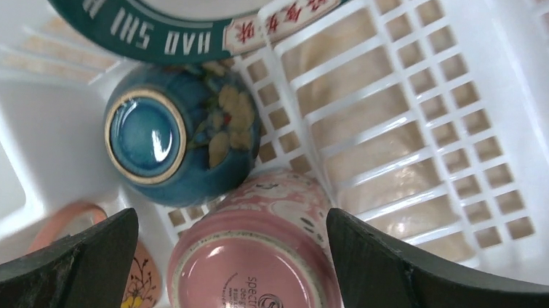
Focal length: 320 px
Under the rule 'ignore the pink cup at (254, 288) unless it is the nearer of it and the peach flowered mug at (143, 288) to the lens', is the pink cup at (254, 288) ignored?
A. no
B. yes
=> A
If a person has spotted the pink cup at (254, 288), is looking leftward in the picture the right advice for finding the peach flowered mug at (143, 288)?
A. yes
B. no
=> A
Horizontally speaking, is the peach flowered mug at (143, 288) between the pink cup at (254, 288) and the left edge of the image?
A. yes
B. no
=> A
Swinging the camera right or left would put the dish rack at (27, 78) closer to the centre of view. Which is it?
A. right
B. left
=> B
